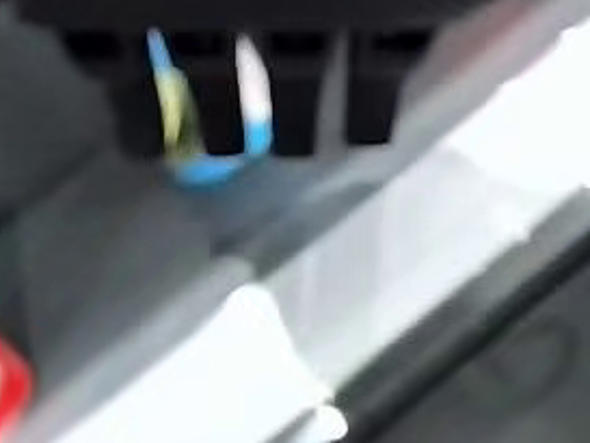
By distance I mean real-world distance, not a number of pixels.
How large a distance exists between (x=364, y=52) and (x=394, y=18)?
23 mm

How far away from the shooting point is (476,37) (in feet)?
0.627

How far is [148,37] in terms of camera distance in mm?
83

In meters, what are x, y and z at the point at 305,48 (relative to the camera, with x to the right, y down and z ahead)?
(0.001, -0.024, 0.087)

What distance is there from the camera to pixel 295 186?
198 millimetres

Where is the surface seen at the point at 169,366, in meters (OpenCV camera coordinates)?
(-0.032, 0.036, 0.167)

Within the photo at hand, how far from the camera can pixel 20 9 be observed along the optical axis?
6.4cm

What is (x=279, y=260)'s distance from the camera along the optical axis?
175 mm

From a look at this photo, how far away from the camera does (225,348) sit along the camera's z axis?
170mm

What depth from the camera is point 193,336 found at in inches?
6.65

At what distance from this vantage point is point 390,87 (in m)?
0.099

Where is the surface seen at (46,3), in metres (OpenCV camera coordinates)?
(-0.025, -0.022, 0.063)

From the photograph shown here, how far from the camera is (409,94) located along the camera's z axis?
0.621 feet
